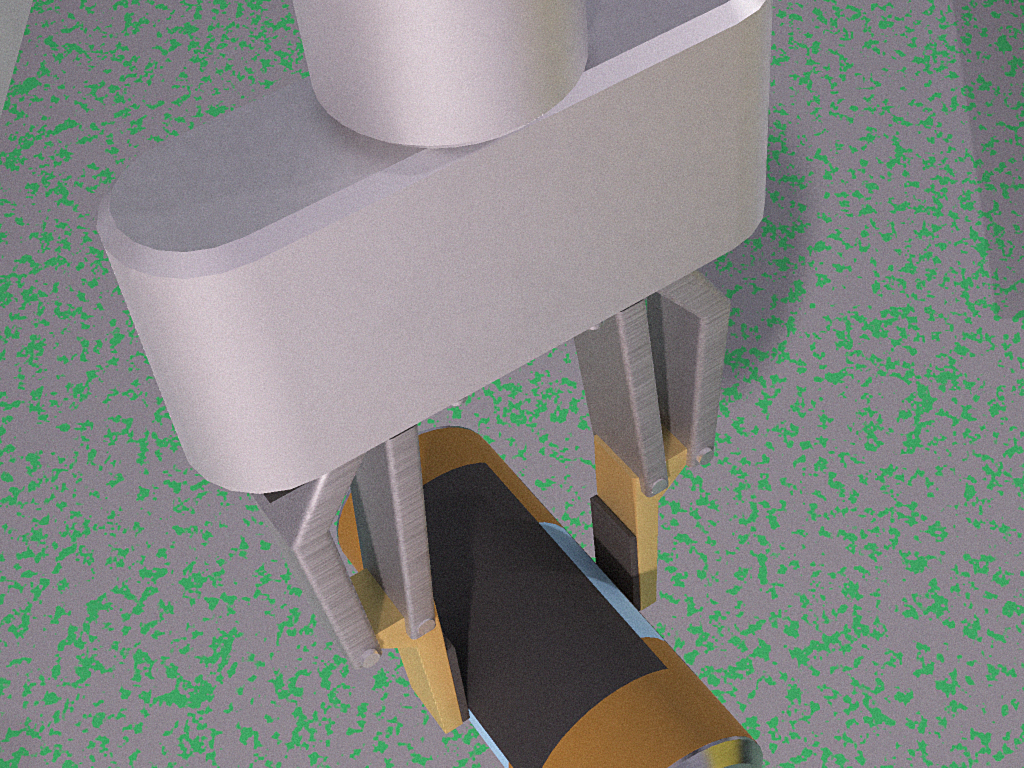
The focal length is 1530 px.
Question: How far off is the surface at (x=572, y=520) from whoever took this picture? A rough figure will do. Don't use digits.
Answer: twenty-three inches

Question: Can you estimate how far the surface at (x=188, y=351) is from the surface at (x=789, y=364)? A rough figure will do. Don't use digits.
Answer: fifteen inches

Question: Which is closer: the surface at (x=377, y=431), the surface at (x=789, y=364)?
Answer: the surface at (x=377, y=431)

